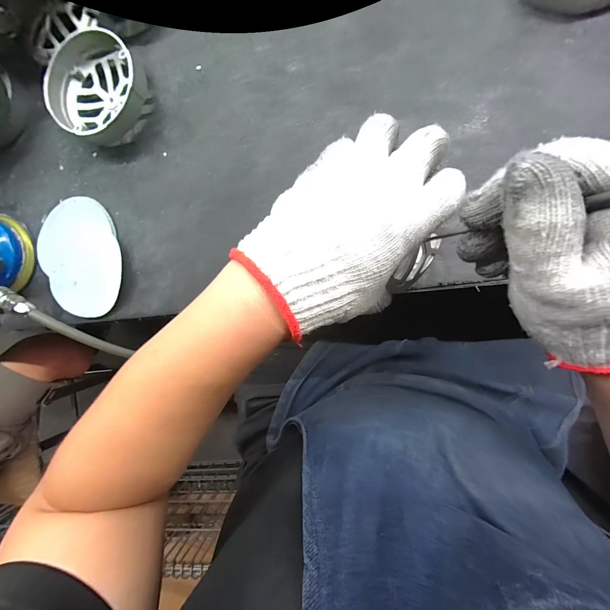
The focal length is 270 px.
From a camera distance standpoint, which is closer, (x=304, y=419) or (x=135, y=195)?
(x=304, y=419)

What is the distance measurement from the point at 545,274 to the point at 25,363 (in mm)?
835

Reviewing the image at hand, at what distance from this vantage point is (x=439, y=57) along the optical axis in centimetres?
29.2

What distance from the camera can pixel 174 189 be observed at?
347 millimetres

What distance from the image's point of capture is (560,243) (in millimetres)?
128

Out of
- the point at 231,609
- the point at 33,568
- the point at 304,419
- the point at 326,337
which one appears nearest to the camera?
the point at 231,609

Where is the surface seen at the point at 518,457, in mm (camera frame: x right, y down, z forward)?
(185, 132, 238)

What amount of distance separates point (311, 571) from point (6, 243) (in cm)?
50.8

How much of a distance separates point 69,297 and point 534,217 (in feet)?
1.58

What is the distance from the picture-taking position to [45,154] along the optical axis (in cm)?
38.3

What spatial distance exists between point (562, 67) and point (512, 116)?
0.06 meters

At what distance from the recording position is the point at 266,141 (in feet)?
1.07

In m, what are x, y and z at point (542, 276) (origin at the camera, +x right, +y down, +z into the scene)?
(0.120, -0.015, 0.138)

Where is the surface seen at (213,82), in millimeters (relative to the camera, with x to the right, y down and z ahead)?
(-112, -273, 338)

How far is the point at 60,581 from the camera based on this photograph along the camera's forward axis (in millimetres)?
154

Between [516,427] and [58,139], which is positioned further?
[58,139]

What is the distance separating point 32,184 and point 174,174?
0.744ft

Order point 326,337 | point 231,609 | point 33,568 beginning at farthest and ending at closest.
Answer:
point 326,337, point 33,568, point 231,609

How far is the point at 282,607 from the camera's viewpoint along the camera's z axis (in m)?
0.14

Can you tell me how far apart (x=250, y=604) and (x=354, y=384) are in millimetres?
232

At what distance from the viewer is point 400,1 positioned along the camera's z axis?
29.3 centimetres

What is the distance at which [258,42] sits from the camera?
1.067 feet

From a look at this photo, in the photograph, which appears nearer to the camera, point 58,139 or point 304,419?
point 304,419
